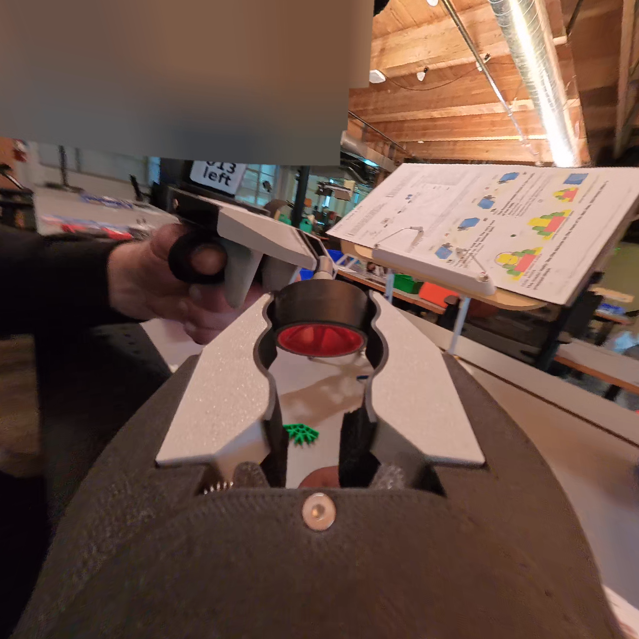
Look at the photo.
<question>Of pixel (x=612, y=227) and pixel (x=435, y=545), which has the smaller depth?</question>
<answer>Pixel (x=435, y=545), I think.</answer>
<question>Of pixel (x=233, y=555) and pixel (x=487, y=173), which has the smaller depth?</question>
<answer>Pixel (x=233, y=555), I think.</answer>
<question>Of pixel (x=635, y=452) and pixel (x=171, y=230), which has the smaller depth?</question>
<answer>Pixel (x=171, y=230), I think.</answer>
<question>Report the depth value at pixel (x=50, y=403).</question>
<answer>Approximately 22.7 cm.</answer>
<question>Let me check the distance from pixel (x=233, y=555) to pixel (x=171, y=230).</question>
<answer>It comes to 19.6 cm.</answer>
